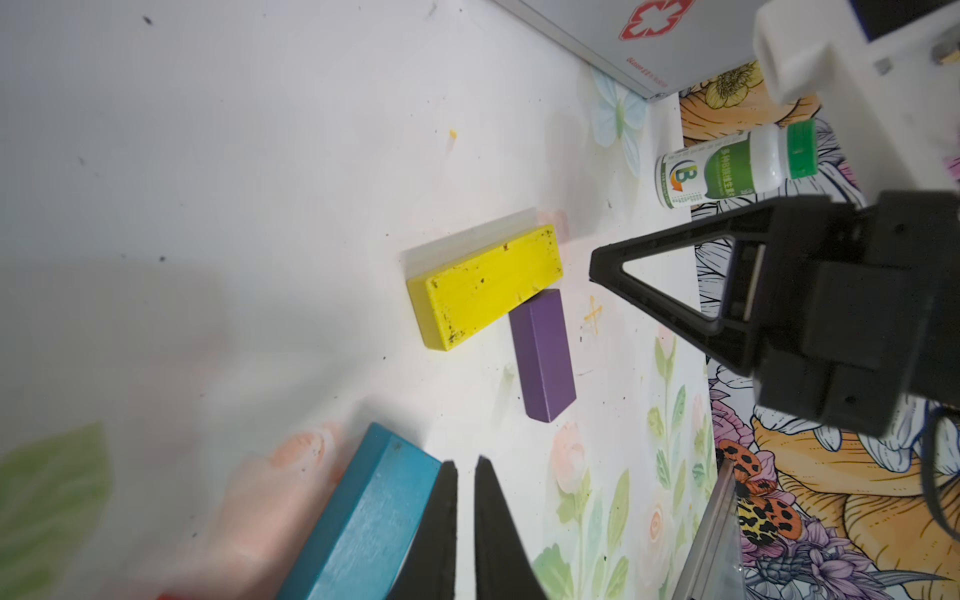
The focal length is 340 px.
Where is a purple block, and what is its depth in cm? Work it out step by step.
Position in the image: (538, 326)
Edge pixels: (533, 296), (553, 419)
Size in the image = sqrt((553 - 533)^2 + (419 - 296)^2) = 125 px
Physical size: about 6.2 cm
Distance = focal length * physical size / size in the image = 340 * 6.2 / 125 = 16.9 cm
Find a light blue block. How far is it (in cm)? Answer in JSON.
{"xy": [355, 548], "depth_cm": 10.6}
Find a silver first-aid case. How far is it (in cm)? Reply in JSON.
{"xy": [661, 44], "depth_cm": 22.8}
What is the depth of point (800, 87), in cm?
13.0
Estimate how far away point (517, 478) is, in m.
0.178
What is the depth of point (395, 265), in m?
0.134
